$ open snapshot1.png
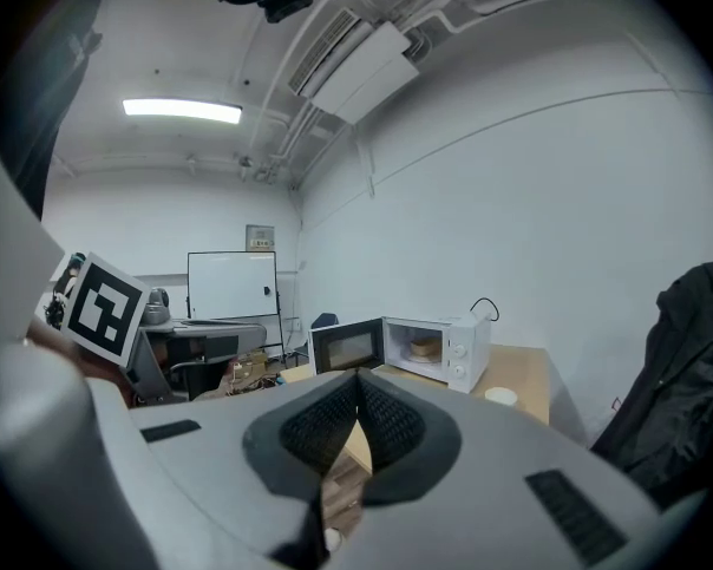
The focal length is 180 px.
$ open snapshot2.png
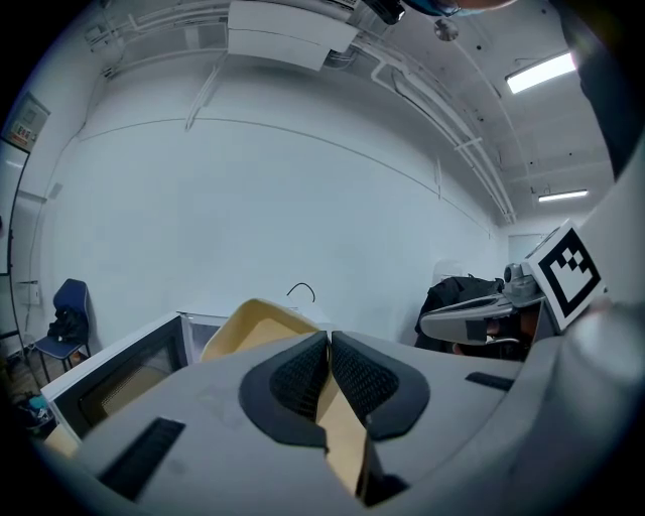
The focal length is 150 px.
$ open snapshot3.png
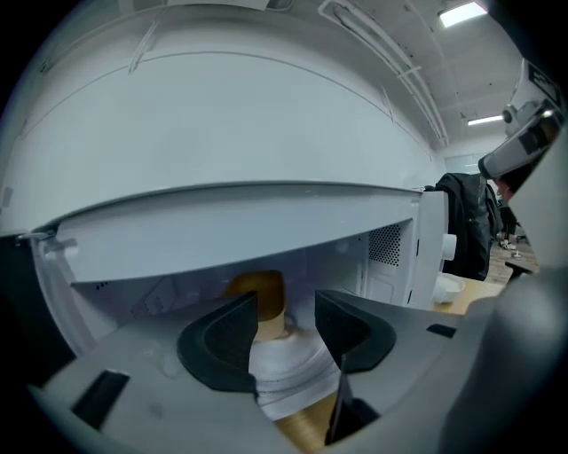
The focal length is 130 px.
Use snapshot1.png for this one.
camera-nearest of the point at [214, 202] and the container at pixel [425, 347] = The container at pixel [425, 347].
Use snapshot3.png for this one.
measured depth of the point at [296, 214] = 6 centimetres.
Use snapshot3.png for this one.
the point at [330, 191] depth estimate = 6 centimetres.
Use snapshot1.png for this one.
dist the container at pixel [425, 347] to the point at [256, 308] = 206 centimetres.
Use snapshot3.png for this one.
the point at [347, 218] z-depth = 7 centimetres.
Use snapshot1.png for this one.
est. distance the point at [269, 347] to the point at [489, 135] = 322 centimetres.
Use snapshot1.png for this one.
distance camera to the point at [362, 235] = 168 centimetres.
